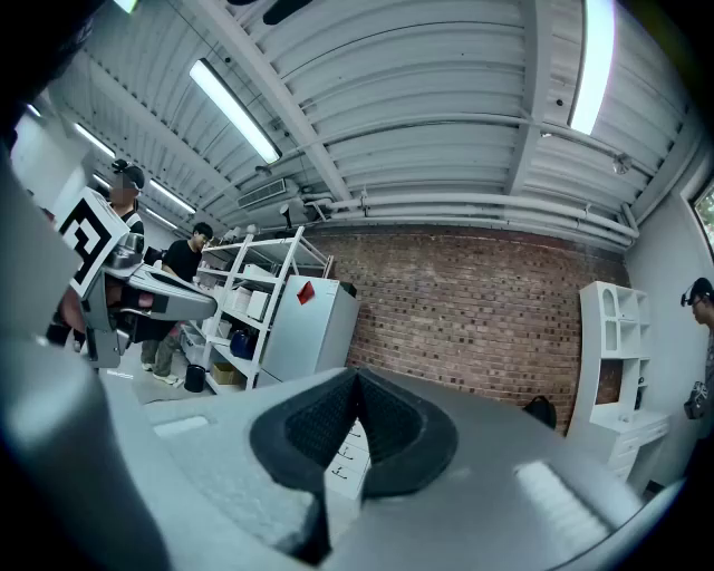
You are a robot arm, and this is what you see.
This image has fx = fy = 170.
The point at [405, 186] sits 185.6 cm from the camera.
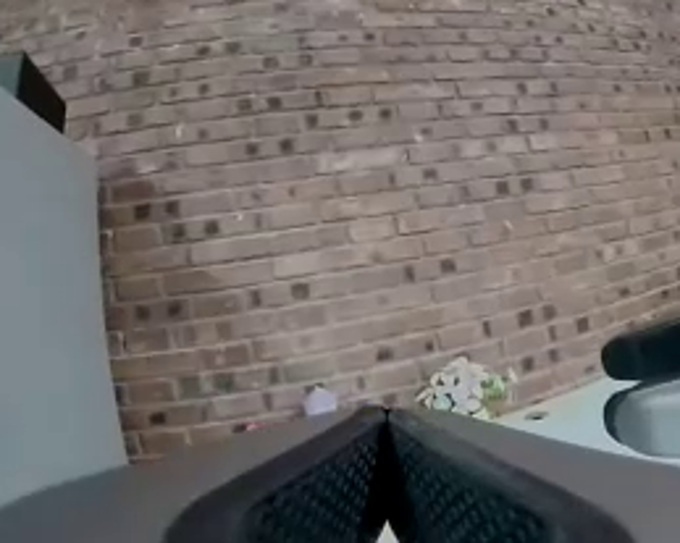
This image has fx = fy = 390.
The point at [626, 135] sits 107.1 cm from the camera.
